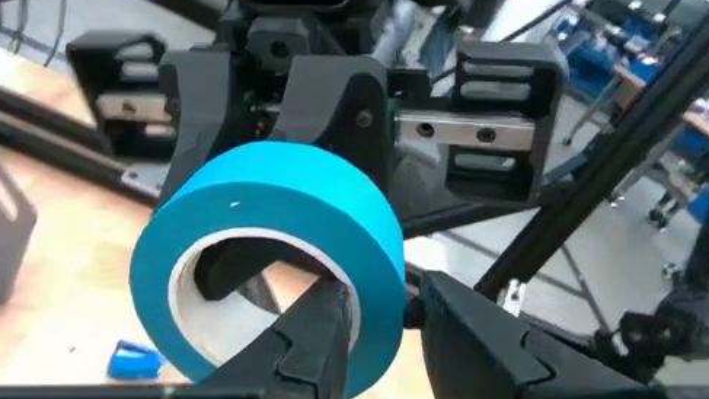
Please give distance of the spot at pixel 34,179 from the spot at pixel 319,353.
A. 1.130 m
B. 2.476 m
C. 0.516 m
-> C
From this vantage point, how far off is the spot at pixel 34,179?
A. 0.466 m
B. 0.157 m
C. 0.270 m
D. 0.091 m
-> A
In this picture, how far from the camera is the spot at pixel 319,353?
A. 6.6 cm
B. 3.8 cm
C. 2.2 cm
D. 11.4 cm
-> A
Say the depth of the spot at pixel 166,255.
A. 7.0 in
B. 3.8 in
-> B
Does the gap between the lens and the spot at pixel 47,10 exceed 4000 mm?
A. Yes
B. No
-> B
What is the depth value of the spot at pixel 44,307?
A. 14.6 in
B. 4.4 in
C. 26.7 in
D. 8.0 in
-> A
